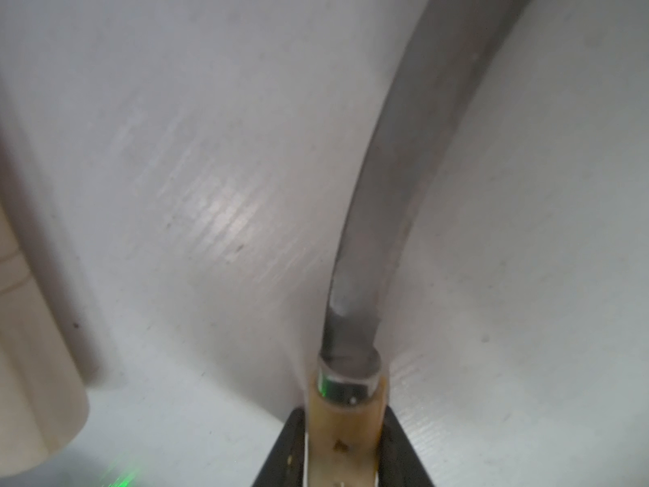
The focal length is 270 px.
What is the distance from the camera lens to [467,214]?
0.221 ft

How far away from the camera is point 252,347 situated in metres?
0.083

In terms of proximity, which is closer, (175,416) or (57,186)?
(57,186)

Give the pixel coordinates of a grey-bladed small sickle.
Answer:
[386,202]

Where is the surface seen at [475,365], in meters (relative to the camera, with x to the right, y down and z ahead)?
(0.048, 0.037, 0.085)

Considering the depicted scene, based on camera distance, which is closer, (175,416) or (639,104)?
(639,104)

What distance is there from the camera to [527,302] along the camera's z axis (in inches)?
3.00

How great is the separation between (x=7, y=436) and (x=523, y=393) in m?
0.144

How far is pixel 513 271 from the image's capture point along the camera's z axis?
0.073 meters

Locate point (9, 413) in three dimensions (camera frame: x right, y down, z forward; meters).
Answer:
(-0.073, 0.037, 0.061)

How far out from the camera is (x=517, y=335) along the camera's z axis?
0.263 feet

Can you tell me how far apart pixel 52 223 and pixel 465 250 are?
10.2cm

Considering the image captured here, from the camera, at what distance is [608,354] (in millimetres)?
82

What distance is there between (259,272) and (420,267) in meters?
0.043

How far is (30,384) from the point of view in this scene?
0.062 m

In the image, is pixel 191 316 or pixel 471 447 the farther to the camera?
pixel 471 447

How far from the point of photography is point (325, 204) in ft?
0.217

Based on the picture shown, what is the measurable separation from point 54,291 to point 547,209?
0.128 m
